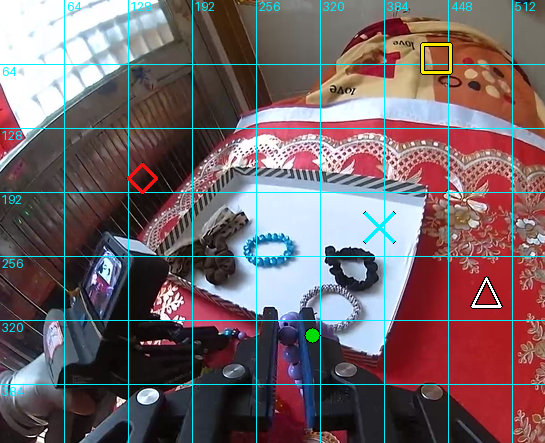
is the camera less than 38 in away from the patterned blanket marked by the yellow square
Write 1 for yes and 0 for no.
1
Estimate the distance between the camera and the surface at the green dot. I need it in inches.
3.7 in, roughly.
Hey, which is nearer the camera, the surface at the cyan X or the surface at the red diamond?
Going with the surface at the cyan X.
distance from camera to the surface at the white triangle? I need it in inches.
It's about 8.7 in away.
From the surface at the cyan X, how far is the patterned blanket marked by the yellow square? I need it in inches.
approx 18.2 in
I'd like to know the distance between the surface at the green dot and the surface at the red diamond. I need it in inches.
Around 25.7 in.
